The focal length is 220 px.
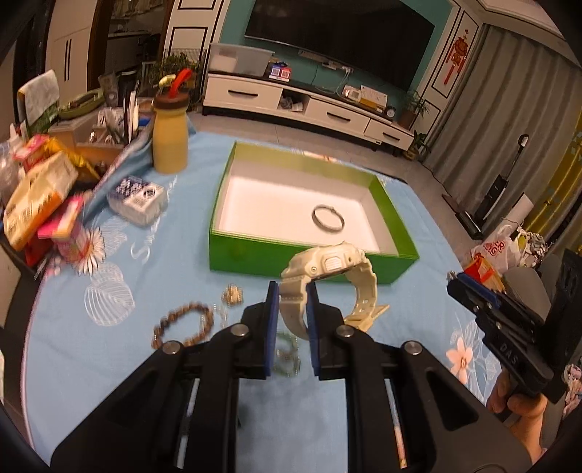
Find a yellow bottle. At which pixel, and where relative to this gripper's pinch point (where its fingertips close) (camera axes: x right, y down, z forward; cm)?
(170, 136), offset (-20.1, -19.1, 17.8)

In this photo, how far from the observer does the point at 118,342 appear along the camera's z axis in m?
0.160

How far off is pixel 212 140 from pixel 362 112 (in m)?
1.722

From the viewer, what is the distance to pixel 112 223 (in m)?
0.248

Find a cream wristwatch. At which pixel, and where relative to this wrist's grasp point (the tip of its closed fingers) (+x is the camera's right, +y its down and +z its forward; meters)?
(325, 271), offset (0.018, -0.014, -0.017)

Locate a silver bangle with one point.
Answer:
(328, 217)

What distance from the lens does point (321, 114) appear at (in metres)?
1.712

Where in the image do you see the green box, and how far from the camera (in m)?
(254, 254), 0.237 m

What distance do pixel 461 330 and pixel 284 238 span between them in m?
0.375

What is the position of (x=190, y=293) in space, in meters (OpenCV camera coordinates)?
(-0.114, 0.071, 0.230)

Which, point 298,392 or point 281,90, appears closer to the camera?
point 298,392

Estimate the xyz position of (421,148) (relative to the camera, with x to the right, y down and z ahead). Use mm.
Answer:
(1611, -1012, 2286)

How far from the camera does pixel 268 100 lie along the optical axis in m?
1.556

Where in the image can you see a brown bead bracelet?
[183,324]

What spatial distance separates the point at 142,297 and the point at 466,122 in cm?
296.7

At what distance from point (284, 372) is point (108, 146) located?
0.426 meters

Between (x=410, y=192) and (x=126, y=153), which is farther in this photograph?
(x=410, y=192)

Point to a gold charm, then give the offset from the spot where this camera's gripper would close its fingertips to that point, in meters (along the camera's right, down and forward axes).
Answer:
(232,294), offset (-0.063, 0.035, 0.103)

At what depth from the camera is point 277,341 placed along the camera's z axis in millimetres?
223

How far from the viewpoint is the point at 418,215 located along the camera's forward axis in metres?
0.514

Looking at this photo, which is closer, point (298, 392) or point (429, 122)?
point (298, 392)

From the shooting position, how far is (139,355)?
0.162m

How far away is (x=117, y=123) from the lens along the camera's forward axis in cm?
27.8
